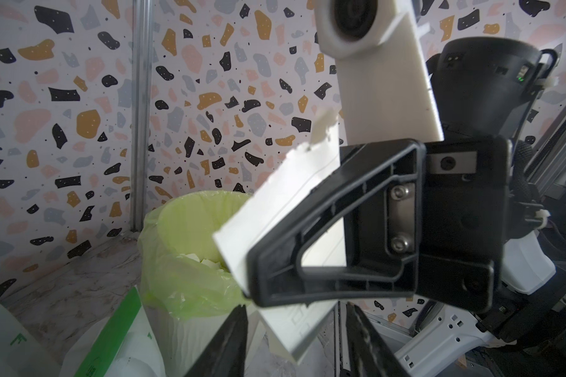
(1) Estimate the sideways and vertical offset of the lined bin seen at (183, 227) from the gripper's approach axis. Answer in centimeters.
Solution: left by 23.7 centimeters / down by 16.3 centimeters
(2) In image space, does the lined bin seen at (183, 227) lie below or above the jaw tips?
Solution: above
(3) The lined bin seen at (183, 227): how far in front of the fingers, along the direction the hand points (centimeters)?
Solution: 29.9 centimeters
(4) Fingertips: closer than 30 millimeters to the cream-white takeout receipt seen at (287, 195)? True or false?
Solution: false
